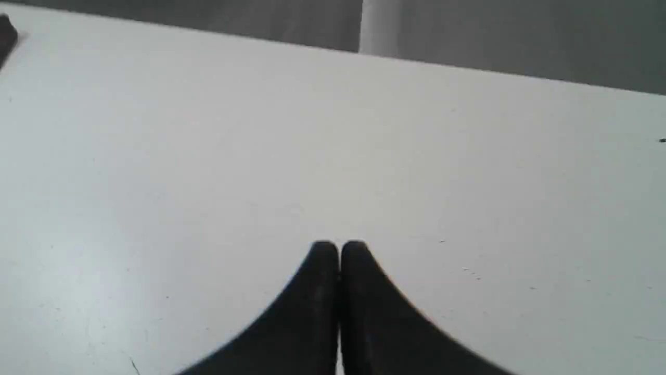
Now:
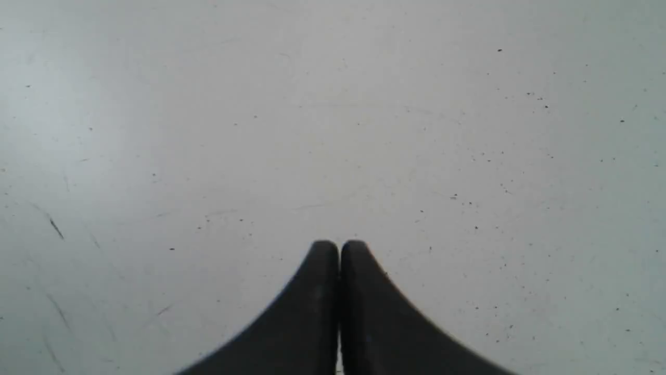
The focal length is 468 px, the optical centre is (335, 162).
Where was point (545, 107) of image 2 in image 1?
[478, 276]
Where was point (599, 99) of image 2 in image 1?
[516, 270]
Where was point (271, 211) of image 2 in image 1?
hidden
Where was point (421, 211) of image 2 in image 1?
hidden
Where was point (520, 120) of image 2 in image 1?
[461, 284]
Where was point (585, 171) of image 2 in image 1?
[512, 321]
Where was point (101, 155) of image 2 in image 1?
[166, 315]
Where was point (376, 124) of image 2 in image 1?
hidden
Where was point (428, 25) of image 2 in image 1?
[393, 221]
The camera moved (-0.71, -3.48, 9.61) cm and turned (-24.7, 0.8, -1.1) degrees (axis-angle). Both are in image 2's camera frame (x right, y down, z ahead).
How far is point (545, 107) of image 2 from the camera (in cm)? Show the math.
Match in image 1: (478, 276)
Lens distortion: small
Without the rotation = (478, 276) rotated by (24.7, -0.8, 1.1) degrees = (469, 74)
Parallax in x = 469 - 545 = -76 px
Pixels from centre = 469 - 335 = 134 px
Depth = (focal length × move right - pixels from centre × move ahead) / parallax = (468 × (-0.71) - 134 × 9.61) / (-76) = (-332.28 - 1287.74) / (-76) = -1620.02 / (-76) = 21.3 cm
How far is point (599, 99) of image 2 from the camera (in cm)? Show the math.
Match in image 1: (516, 270)
Lens distortion: small
Without the rotation = (516, 270) rotated by (24.7, -0.8, 1.1) degrees = (507, 68)
Parallax in x = 507 - 599 = -92 px
Pixels from centre = 507 - 335 = 172 px
Depth = (focal length × move right - pixels from centre × move ahead) / parallax = (468 × (-0.71) - 172 × 9.61) / (-92) = (-332.28 - 1652.92) / (-92) = -1985.2 / (-92) = 21.6 cm
